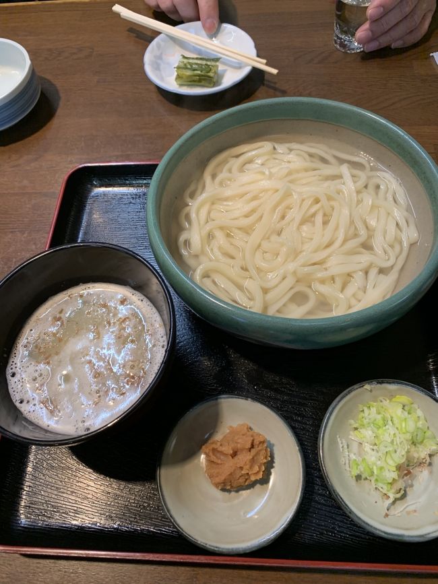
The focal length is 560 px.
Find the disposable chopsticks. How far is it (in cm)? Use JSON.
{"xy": [193, 39], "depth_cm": 58.4}
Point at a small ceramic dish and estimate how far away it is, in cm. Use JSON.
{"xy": [240, 504], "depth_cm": 34.7}
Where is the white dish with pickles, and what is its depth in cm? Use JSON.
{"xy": [176, 48], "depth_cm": 61.9}
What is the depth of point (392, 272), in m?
0.397
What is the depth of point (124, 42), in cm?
64.6
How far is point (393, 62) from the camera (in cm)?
59.5
